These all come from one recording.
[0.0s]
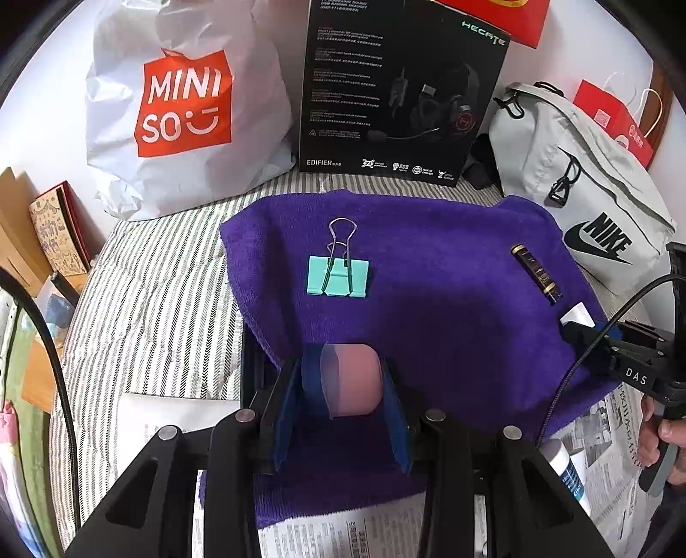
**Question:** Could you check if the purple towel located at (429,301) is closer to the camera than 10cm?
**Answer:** No

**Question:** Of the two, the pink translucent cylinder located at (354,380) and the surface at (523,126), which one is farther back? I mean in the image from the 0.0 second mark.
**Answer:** surface at (523,126)

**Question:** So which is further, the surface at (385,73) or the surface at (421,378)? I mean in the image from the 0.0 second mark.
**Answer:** surface at (385,73)

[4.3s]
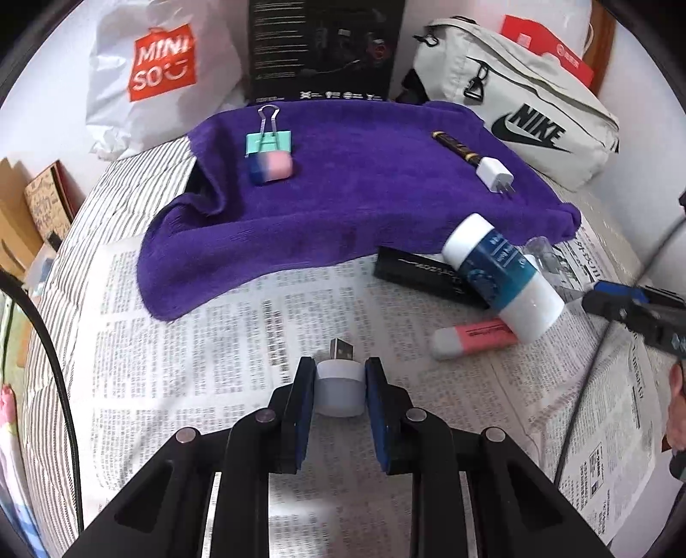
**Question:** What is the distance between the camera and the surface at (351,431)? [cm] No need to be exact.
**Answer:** 11

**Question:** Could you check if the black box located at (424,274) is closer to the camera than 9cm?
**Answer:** No

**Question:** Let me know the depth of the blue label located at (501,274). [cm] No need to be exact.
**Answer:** 12

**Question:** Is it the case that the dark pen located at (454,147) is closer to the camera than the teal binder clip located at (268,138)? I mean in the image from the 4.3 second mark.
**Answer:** No

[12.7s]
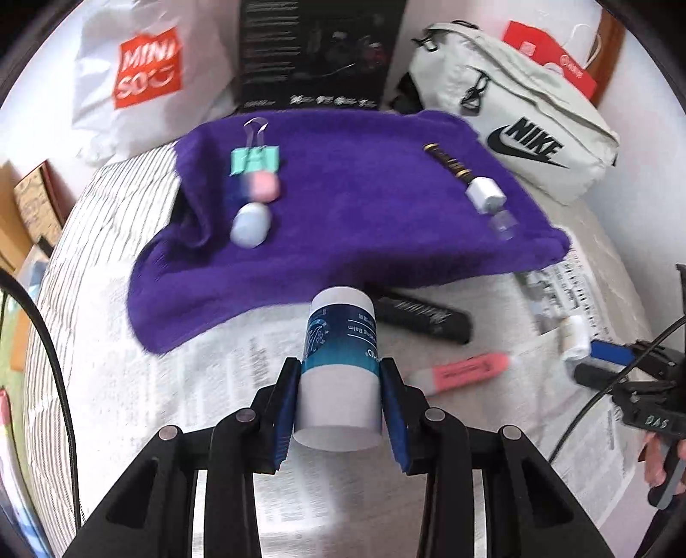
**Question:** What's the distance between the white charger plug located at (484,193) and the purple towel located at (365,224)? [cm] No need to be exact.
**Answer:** 13

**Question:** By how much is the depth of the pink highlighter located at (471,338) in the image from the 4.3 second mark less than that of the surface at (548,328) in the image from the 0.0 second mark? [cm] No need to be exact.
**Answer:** 6

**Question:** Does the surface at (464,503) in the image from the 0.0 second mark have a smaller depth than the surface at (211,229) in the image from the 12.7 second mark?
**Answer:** Yes

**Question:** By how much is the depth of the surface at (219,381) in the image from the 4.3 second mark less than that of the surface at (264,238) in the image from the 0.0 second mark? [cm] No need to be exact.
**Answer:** 6

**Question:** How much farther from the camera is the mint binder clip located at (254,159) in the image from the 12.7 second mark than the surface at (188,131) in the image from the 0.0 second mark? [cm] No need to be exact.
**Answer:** 6

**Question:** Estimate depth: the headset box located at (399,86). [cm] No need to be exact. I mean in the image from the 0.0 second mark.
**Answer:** 20

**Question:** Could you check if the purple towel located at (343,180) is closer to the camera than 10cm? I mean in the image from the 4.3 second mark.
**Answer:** No

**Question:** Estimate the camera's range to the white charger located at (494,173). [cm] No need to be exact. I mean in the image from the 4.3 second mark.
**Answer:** 21

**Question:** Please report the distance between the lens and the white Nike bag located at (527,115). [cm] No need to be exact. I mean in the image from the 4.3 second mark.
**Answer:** 23

